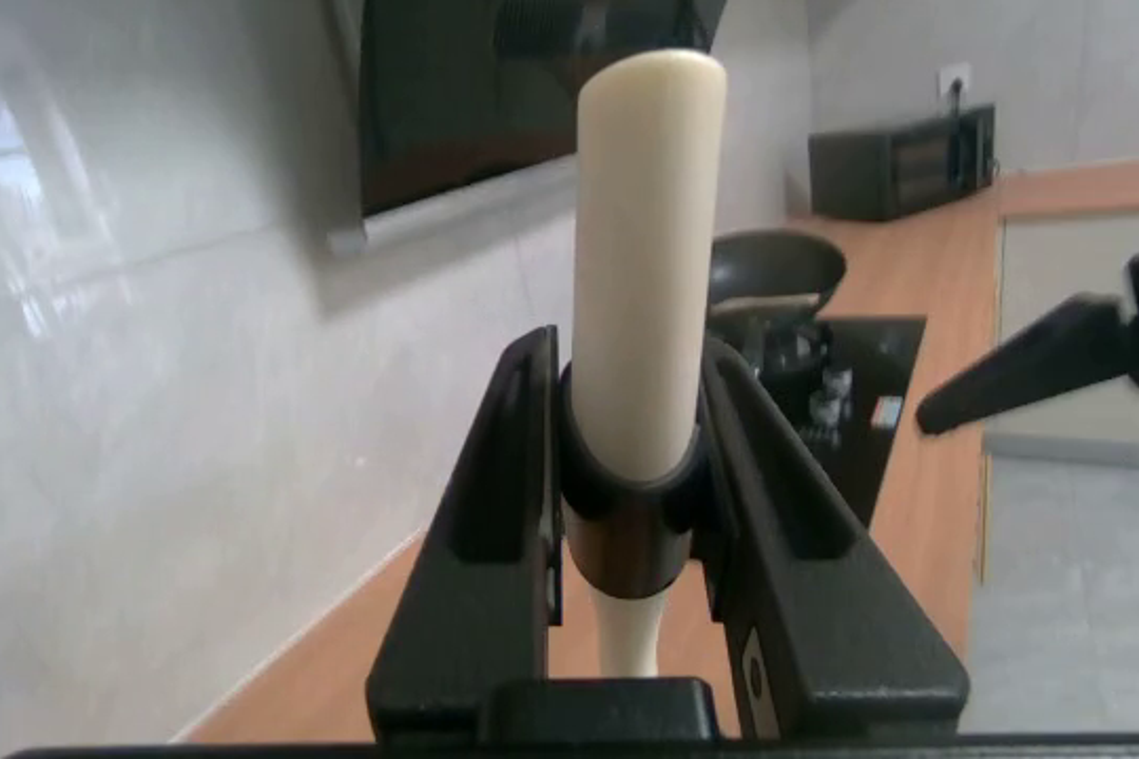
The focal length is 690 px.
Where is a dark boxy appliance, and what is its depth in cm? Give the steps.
Location: (903, 163)
Opposite edges: (813, 184), (991, 153)
Apparent span = sqrt((991 - 813)**2 + (184 - 153)**2) = 181 px
Actual span ~ 40.6 cm
Distance from the camera = focal length * actual span / apparent span = 690 * 40.6 / 181 = 154.8 cm
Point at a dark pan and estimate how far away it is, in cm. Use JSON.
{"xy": [773, 266], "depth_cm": 114.0}
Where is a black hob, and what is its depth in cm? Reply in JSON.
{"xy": [857, 401], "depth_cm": 91.0}
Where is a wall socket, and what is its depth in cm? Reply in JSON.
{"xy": [952, 74], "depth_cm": 161.8}
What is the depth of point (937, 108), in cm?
166.0
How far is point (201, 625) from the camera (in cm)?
58.3
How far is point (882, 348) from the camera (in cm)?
103.0
